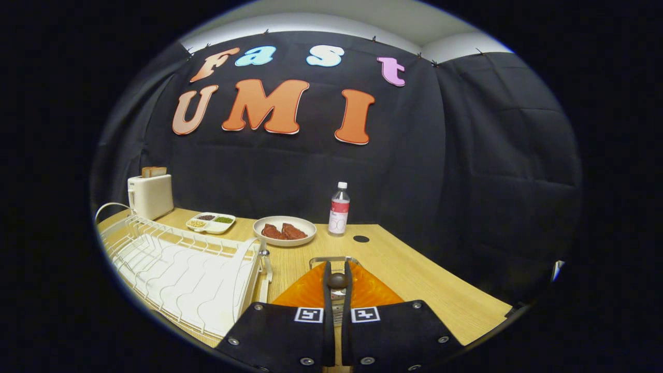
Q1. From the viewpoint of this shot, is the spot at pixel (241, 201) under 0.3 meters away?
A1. No

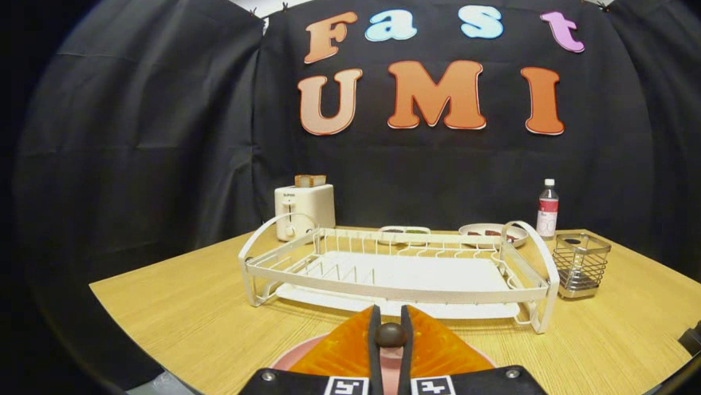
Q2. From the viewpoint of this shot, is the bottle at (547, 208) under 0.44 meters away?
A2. No

